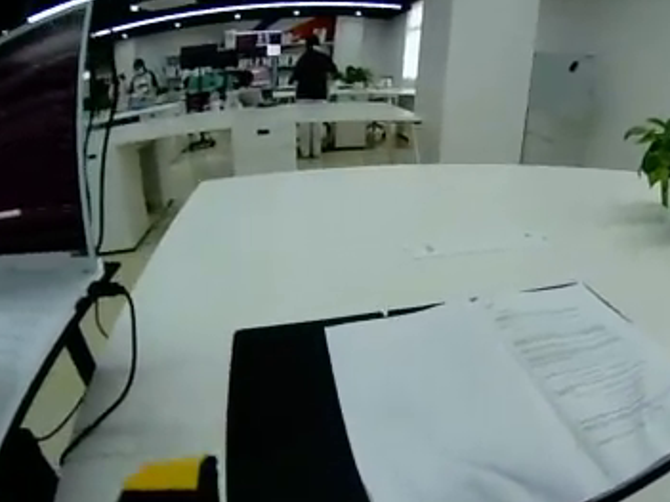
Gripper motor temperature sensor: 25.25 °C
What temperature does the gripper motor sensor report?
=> The gripper motor sensor reports 25.25 °C.
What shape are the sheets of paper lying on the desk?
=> The sheets of paper are rectangular.
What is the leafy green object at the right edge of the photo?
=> It is a plant.
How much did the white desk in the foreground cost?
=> I can't tell the desk's price from the photo.
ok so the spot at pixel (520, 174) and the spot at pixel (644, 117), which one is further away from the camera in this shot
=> spot at pixel (644, 117)
